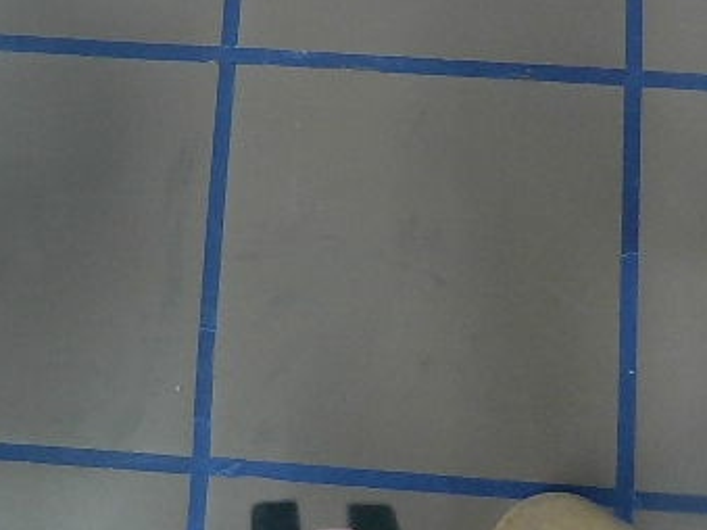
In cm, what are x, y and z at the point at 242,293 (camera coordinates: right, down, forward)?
(-6.3, 1.6, 55.4)

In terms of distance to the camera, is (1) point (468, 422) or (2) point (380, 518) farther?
(1) point (468, 422)

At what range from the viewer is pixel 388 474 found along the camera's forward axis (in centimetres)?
55.5

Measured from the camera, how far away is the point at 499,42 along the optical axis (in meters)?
0.572

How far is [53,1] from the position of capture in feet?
1.822

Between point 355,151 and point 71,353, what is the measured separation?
201 millimetres

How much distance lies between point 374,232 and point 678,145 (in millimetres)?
181

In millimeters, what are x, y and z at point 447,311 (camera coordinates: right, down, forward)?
(53, 26, 562)

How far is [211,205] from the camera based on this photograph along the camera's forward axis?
0.555 meters

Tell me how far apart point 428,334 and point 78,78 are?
0.252 meters

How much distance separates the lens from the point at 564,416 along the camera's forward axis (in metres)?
0.563

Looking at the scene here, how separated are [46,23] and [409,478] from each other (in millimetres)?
337

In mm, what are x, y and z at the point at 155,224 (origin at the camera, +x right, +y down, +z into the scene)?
(-114, -23, 553)

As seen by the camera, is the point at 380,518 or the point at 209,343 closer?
the point at 380,518

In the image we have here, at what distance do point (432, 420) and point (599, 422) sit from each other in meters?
0.093

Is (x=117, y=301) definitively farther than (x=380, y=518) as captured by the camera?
Yes

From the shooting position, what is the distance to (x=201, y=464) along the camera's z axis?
0.548 meters

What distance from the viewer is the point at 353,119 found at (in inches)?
22.20

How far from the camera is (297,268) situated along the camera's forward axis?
1.828ft

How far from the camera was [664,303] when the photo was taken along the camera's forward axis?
0.570 metres

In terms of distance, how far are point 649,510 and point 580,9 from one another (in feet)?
0.939
